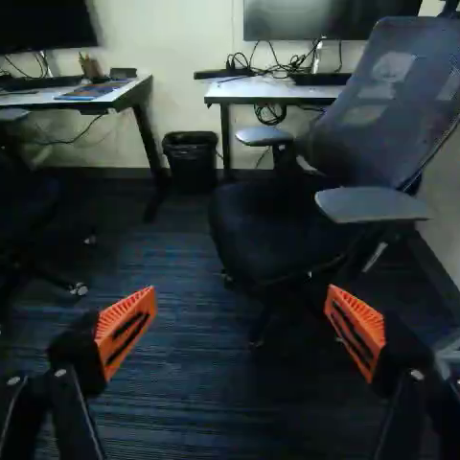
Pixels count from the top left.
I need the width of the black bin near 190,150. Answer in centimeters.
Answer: Maybe 32.1 centimeters.
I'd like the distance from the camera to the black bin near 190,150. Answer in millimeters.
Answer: That's 1526 millimeters.
